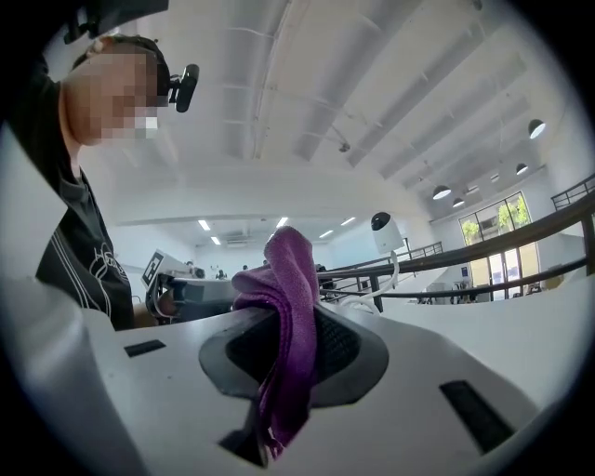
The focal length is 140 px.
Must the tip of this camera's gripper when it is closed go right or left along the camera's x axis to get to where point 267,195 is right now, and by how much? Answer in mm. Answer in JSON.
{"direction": "left", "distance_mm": 635}

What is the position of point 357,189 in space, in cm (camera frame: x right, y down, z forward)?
(181.0, -133.7, 392.2)

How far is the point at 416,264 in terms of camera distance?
753mm

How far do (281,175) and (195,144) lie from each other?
76.26 inches

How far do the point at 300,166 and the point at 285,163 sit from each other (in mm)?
394

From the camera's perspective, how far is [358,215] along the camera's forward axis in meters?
3.758

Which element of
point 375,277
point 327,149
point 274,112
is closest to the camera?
point 375,277

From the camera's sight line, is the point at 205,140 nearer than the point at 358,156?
Yes

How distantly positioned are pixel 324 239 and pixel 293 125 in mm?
5104

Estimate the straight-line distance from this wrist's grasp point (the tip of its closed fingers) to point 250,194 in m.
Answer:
2.945

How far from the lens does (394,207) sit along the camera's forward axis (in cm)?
439.9

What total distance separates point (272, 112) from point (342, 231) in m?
5.582

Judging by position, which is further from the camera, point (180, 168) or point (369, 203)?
point (369, 203)

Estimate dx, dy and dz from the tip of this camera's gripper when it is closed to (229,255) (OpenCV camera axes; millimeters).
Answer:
(-3292, 1000, 6201)

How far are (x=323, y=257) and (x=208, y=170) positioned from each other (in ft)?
18.299

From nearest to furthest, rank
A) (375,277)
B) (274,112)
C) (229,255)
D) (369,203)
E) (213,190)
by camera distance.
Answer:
(375,277) → (274,112) → (213,190) → (369,203) → (229,255)

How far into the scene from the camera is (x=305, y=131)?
201.0cm

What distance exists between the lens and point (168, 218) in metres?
2.140

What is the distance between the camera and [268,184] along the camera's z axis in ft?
9.600

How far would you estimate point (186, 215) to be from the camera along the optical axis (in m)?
2.271

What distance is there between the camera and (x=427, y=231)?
17.146 ft

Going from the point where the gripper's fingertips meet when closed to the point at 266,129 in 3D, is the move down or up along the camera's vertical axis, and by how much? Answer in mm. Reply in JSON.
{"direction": "up", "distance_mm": 1938}

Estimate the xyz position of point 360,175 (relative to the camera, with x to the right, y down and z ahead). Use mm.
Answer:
(2010, -1867, 4066)

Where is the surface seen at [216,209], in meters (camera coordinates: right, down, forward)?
(-1.581, -0.463, 2.473)

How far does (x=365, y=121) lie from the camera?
2082 mm

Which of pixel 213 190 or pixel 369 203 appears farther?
pixel 369 203

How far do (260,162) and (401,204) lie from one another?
5.130 metres
